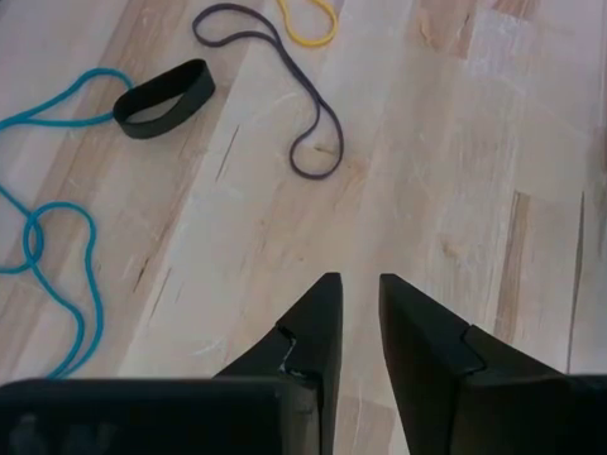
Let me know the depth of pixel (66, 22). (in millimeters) Around 244 millimeters.
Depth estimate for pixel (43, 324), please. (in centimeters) Around 20.1 centimeters.
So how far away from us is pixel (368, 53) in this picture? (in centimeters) Around 25.5 centimeters.
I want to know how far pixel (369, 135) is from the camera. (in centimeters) Around 24.0 centimeters.
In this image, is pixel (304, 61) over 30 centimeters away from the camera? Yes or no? No.
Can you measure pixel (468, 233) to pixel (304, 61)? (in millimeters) Around 141 millimeters.
